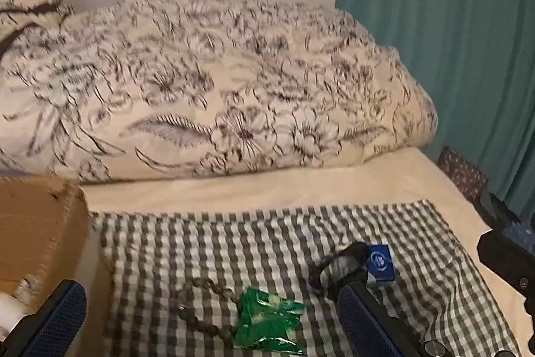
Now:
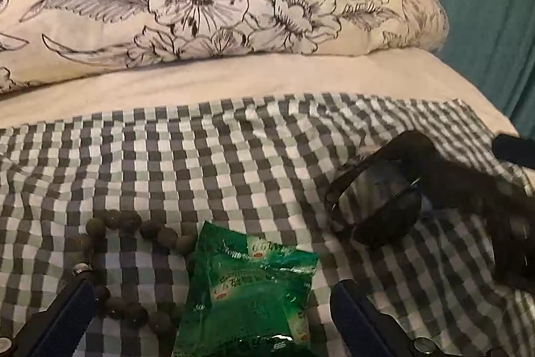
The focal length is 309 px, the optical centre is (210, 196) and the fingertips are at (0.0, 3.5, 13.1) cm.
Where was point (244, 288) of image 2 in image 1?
[267, 317]
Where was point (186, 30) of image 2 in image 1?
[234, 157]
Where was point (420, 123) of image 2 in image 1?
[386, 223]
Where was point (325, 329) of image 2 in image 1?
[306, 341]
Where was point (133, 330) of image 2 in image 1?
[210, 337]
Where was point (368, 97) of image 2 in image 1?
[351, 207]
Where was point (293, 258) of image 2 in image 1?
[292, 306]
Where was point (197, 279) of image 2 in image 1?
[243, 314]
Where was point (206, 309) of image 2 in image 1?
[248, 326]
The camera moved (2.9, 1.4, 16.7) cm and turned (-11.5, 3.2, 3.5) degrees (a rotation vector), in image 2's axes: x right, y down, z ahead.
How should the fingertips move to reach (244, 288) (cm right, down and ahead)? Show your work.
Same point in image 1: (267, 317)
Lens distortion: too large to triangulate
Depth ≈ 13.7 cm
Right of the camera ≈ 1.6 cm
Down from the camera ≈ 4.2 cm
From the fingertips = (right, down, depth) − fingertips = (1.6, 4.2, 13.7) − (0.0, 3.5, 13.1) = (1.6, 0.7, 0.6) cm
Would closing now pinch that exact spot? yes
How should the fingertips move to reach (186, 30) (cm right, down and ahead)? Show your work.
Same point in image 1: (234, 157)
Lens distortion: too large to triangulate
Depth ≈ 28.1 cm
Right of the camera ≈ -2.5 cm
Down from the camera ≈ -16.9 cm
From the fingertips = (right, down, depth) − fingertips = (-2.5, -16.9, 28.1) − (0.0, 3.5, 13.1) = (-2.5, -20.4, 15.0) cm
Would closing now pinch that exact spot? no
